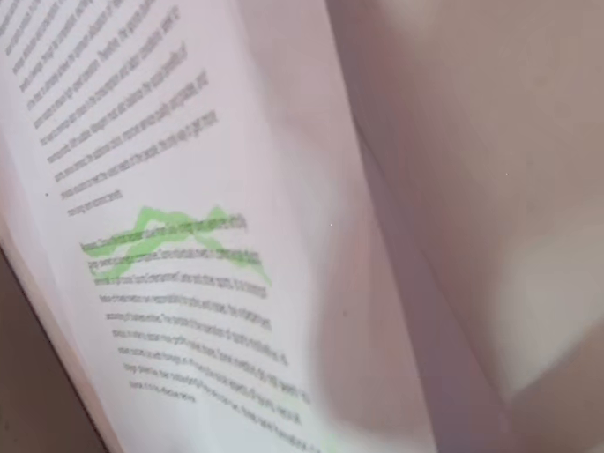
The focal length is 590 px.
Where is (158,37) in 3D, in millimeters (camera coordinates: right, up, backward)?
(-28, 36, -122)

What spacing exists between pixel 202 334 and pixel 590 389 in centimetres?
10.9

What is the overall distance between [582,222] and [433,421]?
0.047 m

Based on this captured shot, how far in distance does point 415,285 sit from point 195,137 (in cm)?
5.7

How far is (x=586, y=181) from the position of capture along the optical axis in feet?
0.220

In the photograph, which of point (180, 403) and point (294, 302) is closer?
point (294, 302)

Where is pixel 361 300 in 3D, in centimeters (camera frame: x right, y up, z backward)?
(1.1, -1.2, -10.6)

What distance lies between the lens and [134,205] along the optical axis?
168 millimetres

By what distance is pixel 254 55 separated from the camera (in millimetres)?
100

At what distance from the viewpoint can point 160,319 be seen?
0.188 metres

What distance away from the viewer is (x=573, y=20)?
0.061 meters

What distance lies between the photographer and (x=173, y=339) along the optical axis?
184 millimetres

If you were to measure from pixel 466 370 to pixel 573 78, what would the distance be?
0.049 meters

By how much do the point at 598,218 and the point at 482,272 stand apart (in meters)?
0.021

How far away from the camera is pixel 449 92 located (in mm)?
77

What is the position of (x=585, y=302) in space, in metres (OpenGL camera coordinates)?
(0.037, -0.009, -0.073)

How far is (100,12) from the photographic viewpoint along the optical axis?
14.1cm

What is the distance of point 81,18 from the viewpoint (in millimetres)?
151

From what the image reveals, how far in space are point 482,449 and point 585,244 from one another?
0.042 m
